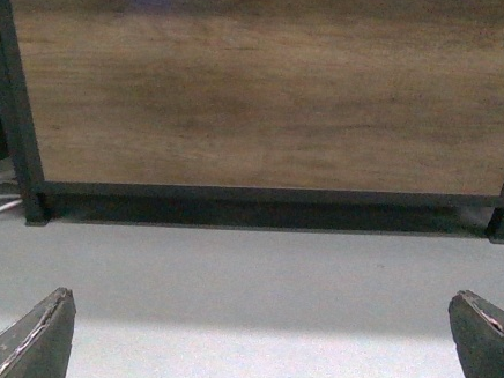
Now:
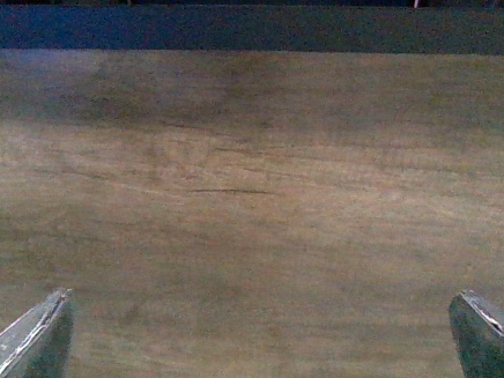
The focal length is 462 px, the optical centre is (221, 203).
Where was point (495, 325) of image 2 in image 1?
on the gripper
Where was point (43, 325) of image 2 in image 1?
on the gripper
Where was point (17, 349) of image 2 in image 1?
on the gripper
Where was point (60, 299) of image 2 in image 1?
on the gripper
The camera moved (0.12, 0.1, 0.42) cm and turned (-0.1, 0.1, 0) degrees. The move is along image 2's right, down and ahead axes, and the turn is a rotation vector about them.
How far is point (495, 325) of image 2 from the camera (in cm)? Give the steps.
In image 1: it moves with the camera, so can't triangulate
Estimated depth ≈ 8.6 cm
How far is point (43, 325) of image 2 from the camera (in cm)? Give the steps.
In image 1: it moves with the camera, so can't triangulate
Estimated depth ≈ 8.5 cm
